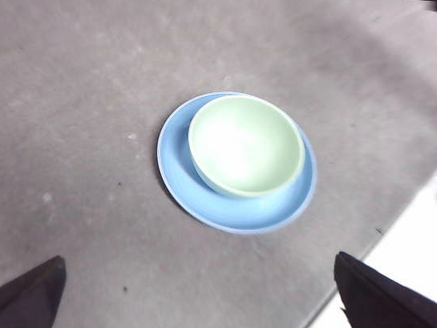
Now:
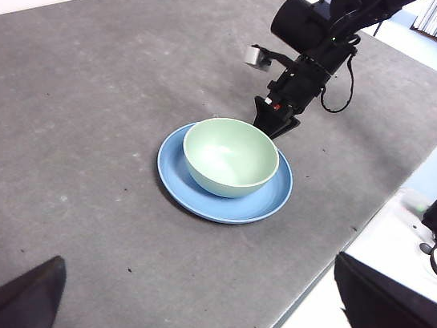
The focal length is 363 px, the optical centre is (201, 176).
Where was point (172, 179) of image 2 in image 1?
[175, 172]
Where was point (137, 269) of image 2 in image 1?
[133, 287]
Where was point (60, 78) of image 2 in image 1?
[37, 24]
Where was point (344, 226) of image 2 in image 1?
[368, 228]
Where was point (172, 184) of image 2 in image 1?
[174, 180]
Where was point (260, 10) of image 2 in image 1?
out of view
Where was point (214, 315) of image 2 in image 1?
out of view
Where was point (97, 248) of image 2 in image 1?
[88, 262]
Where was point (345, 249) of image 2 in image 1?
[366, 257]
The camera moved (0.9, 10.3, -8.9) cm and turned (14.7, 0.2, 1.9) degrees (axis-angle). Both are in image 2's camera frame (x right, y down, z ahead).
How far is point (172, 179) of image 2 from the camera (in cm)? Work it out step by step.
Match in image 1: (175, 172)
Lens distortion: small
Without the rotation = (175, 172) rotated by (-14.7, -0.2, -1.9) degrees = (174, 268)
Parallax in y = 268 − 179 = 89 px
Pixels from centre = 268 − 176 = 92 px
Depth = (focal length × move down − pixels from centre × move ahead) ÷ parallax = (363 × 10.3 − 92 × (-8.9)) ÷ 89 = (3738.9 − (-818.8)) ÷ 89 = 4557.7 ÷ 89 = 51.2 cm
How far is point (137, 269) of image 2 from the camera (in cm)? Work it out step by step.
Match in image 1: (133, 287)
Lens distortion: small
Without the rotation = (133, 287) rotated by (-14.7, -0.2, -1.9) degrees = (129, 403)
Parallax in y = 403 − 269 = 134 px
Pixels from centre = 403 − 176 = 227 px
Depth = (focal length × move down − pixels from centre × move ahead) ÷ parallax = (363 × 10.3 − 227 × (-8.9)) ÷ 134 = (3738.9 − (-2020.3)) ÷ 134 = 5759.2 ÷ 134 = 43.0 cm
